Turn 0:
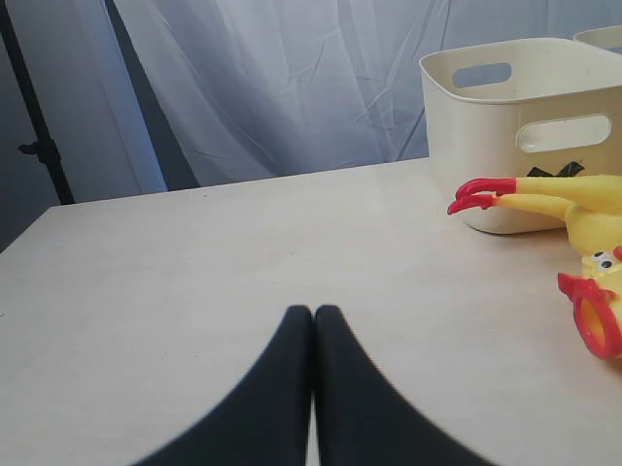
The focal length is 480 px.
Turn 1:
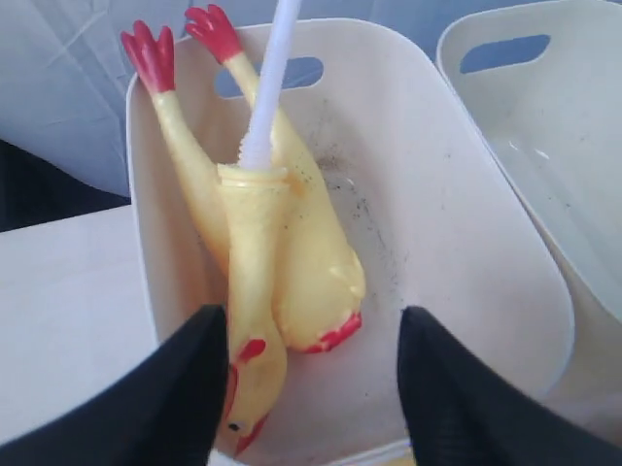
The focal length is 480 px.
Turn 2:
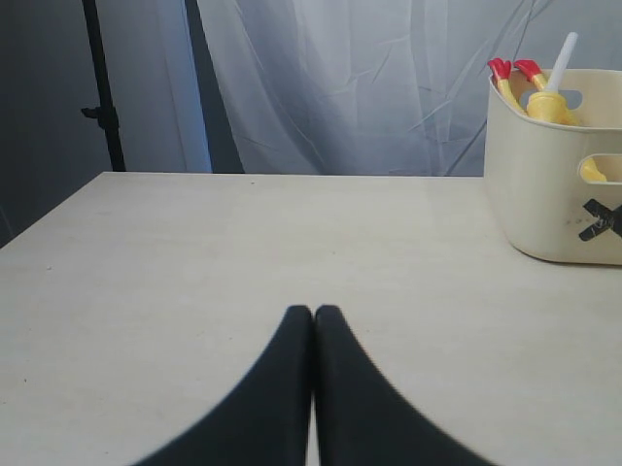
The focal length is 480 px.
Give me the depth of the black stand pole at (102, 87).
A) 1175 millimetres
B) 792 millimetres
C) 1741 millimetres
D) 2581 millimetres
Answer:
B
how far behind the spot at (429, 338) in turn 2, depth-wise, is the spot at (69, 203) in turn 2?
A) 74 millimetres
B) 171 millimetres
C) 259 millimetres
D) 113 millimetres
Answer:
C
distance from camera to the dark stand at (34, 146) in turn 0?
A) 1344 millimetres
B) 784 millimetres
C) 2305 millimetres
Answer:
B
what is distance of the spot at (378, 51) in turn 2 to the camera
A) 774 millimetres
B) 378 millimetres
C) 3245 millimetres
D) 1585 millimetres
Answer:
A
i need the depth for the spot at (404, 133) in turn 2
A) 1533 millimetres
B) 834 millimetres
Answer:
B
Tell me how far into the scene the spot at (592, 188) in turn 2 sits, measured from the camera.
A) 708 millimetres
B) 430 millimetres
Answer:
B
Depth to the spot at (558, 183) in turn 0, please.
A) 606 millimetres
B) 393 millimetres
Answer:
B
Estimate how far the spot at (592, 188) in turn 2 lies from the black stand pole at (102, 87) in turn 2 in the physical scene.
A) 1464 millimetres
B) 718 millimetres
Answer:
B
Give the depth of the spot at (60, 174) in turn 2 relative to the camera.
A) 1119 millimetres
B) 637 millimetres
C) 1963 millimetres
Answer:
A
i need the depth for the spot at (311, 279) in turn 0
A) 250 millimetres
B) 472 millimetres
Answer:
B
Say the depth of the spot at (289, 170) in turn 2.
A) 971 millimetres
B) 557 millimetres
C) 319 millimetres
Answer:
A
